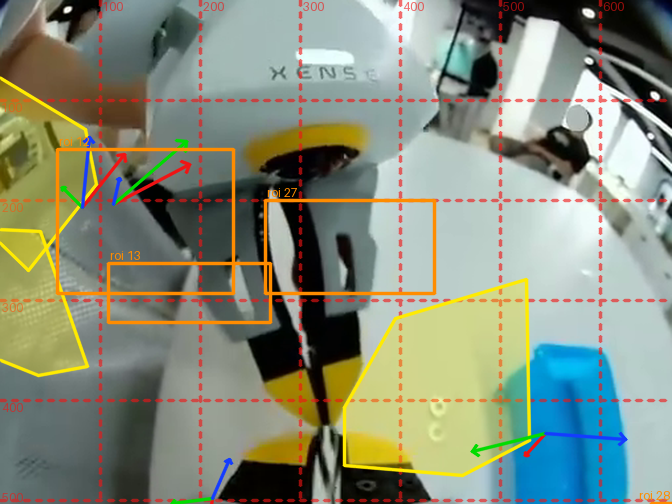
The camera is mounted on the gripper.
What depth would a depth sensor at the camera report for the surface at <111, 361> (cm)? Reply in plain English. 15.8 cm.
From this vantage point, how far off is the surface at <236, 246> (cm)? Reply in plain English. It's 10.3 cm away.
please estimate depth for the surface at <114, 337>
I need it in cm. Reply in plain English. The surface at <114, 337> sits about 17.0 cm away.
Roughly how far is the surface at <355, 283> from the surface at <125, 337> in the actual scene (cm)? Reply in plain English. 19.7 cm or so.
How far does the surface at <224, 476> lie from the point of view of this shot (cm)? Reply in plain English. Its depth is about 12.3 cm.
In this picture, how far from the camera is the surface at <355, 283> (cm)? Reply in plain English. Maybe 12.2 cm.
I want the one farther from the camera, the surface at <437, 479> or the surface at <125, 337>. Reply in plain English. The surface at <125, 337> sits farther back.
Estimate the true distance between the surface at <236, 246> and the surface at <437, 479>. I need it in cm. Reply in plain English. Around 19.5 cm.
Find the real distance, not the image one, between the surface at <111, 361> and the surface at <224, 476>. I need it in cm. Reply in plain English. ~12.8 cm
